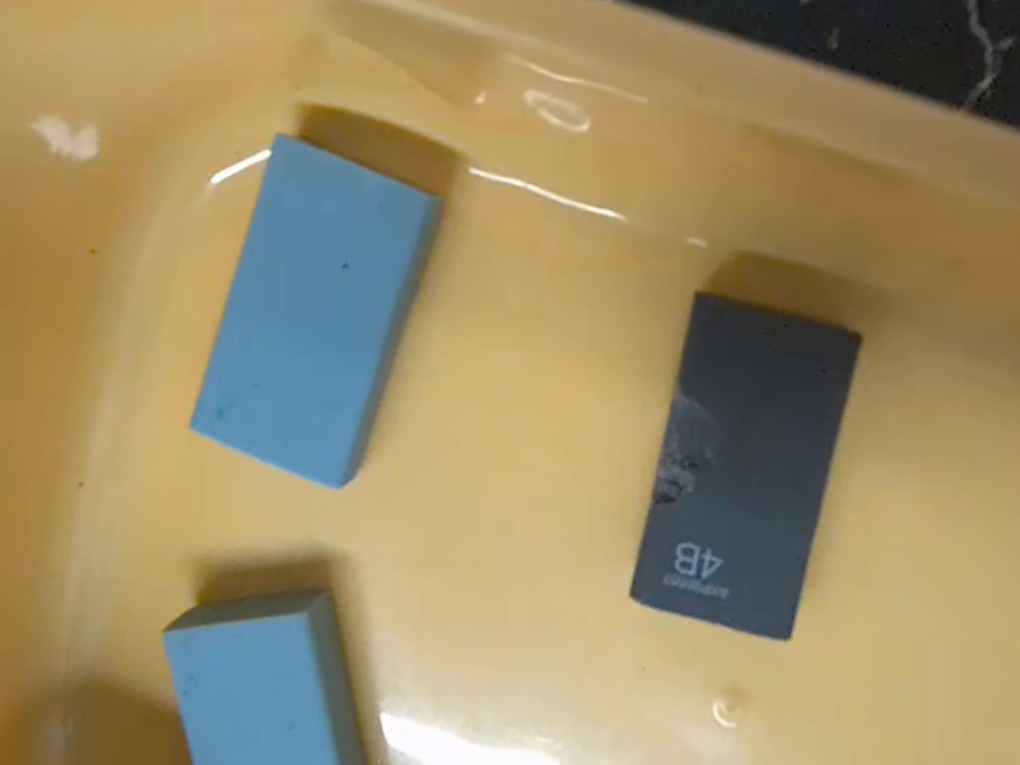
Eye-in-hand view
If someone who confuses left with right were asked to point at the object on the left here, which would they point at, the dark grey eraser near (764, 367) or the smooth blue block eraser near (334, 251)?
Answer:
the dark grey eraser
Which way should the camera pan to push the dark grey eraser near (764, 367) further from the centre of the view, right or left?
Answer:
left
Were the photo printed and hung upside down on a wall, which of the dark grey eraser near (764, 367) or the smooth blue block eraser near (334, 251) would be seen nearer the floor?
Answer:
the smooth blue block eraser
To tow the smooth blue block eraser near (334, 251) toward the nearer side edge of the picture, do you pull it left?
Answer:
yes
